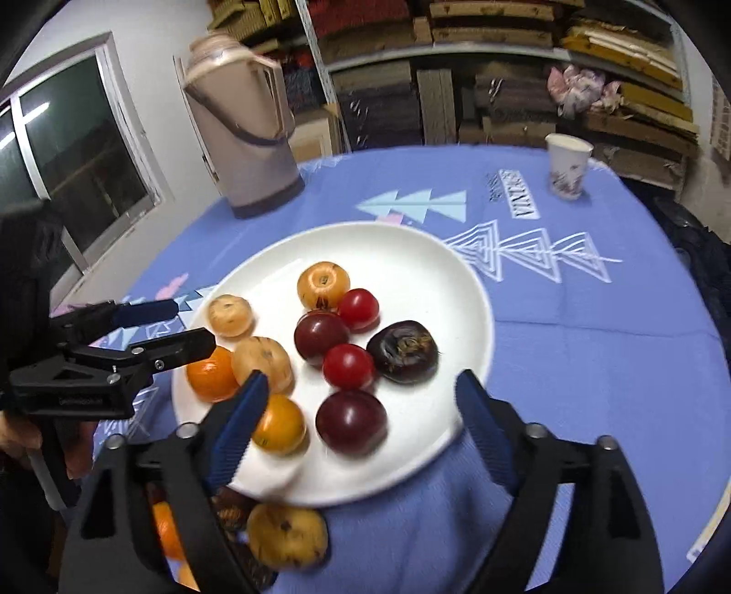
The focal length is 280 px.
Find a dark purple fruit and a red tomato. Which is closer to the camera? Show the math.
Dark purple fruit: at (351, 417), depth ≈ 13.6 cm
Red tomato: at (348, 368), depth ≈ 16.4 cm
Comparison: 13.6 < 16.4
Closer: dark purple fruit
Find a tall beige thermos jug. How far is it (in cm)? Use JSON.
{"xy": [234, 89], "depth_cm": 32.8}
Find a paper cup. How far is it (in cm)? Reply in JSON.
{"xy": [569, 153], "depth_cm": 25.6}
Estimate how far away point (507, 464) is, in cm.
6.0
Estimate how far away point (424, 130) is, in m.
1.146
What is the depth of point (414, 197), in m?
0.381
